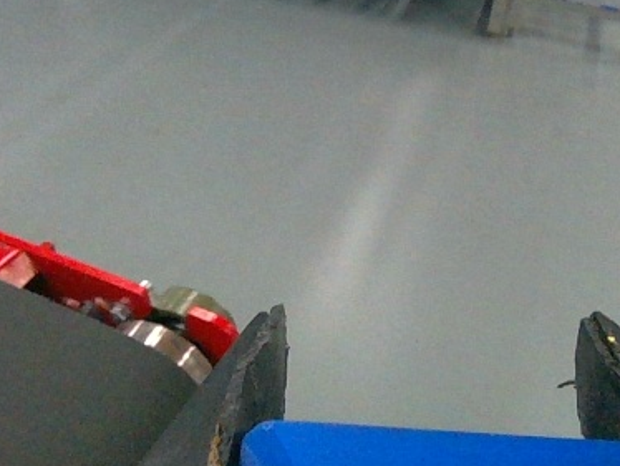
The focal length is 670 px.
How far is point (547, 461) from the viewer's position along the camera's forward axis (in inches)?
2.60

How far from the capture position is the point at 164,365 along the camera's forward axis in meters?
0.46

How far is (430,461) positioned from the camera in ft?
0.22

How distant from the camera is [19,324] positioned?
45.2 centimetres

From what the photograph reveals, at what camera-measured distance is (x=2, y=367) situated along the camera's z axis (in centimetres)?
42.8

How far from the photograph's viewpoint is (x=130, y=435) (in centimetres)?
42.2

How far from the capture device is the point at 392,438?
7.0 centimetres
